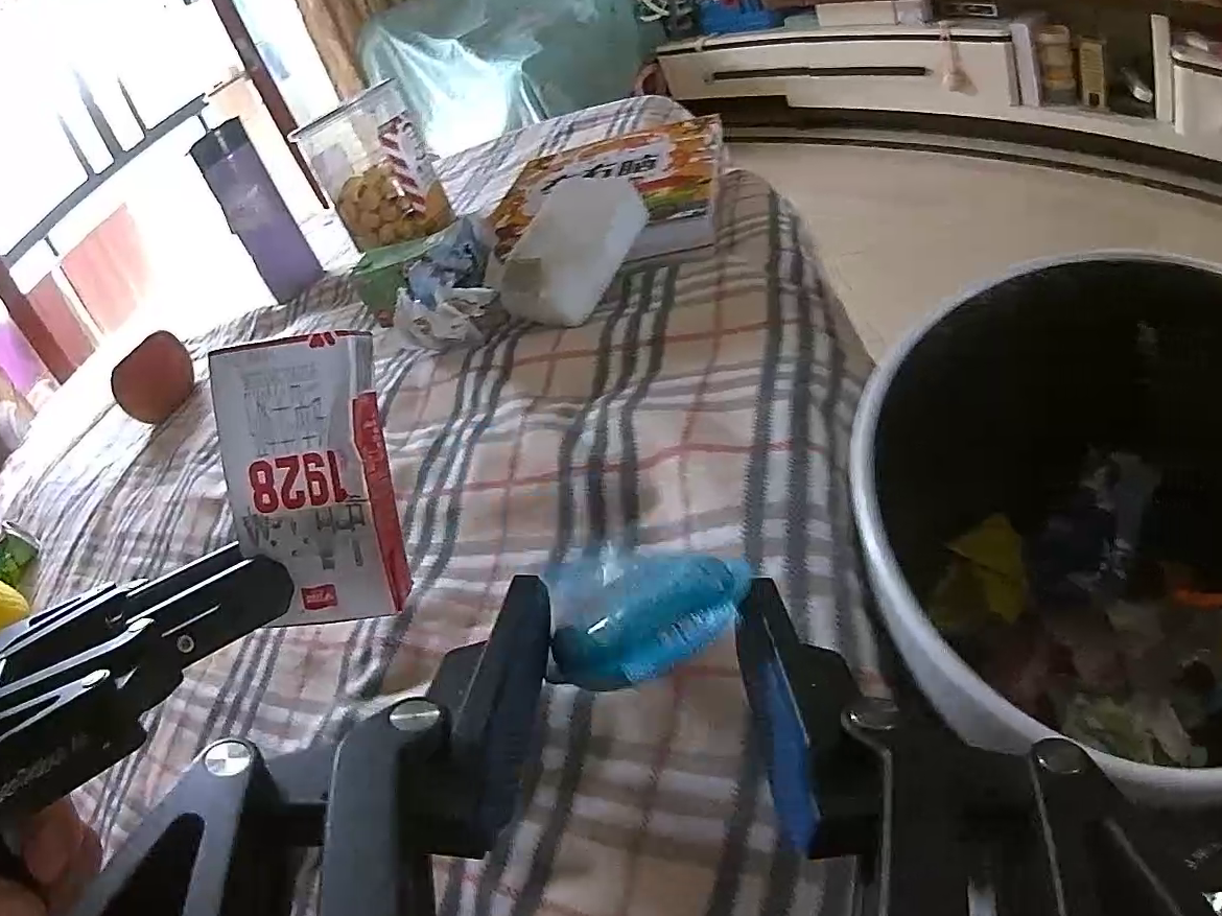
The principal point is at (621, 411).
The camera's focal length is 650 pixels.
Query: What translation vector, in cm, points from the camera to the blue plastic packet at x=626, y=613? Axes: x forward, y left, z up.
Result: (10.1, 0.2, -3.0)
